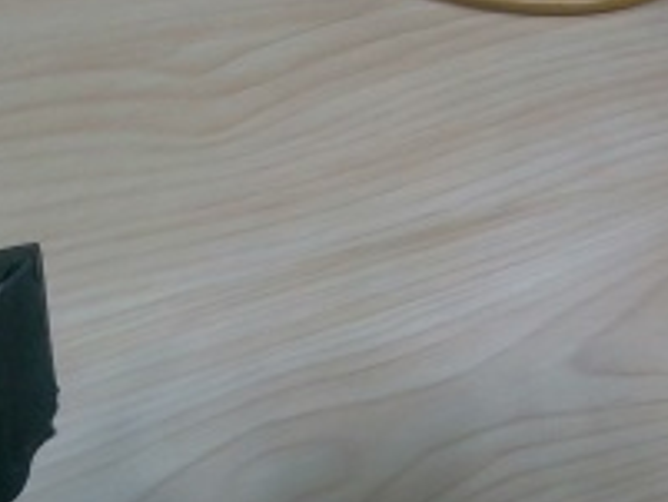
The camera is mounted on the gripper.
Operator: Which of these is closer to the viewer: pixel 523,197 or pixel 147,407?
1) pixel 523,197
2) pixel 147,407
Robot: 2) pixel 147,407
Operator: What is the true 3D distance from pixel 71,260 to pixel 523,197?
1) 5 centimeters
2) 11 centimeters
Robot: 2) 11 centimeters
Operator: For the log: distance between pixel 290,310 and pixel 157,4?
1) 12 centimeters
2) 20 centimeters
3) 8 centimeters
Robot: 1) 12 centimeters
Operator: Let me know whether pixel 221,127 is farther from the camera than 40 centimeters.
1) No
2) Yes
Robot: 1) No
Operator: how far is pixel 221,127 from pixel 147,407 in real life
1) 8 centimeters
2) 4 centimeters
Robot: 1) 8 centimeters
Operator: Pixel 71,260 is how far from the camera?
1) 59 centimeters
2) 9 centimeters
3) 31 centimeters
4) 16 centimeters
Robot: 4) 16 centimeters
